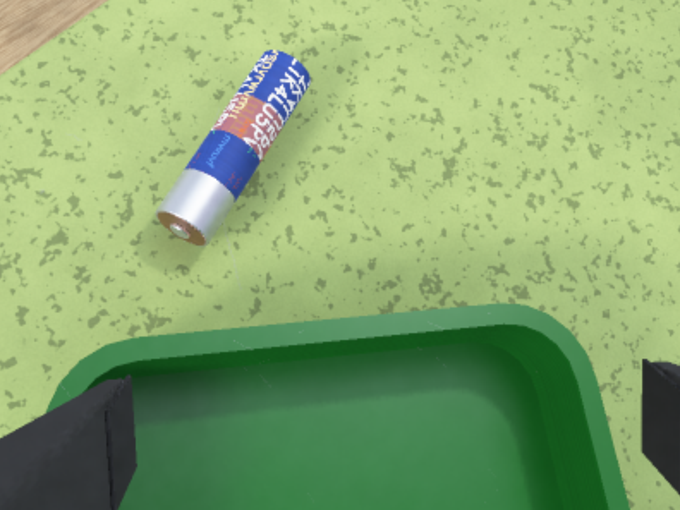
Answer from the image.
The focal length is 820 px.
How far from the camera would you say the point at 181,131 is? Approximately 259 mm
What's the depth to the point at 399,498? Approximately 237 mm
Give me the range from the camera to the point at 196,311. Approximately 243 mm
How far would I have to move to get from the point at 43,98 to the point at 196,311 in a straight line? Approximately 84 mm
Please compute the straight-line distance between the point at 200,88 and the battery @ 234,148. Approximately 36 mm
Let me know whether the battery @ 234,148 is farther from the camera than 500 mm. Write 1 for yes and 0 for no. 0
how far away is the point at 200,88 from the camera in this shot Approximately 265 mm
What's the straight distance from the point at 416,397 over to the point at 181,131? Approximately 110 mm
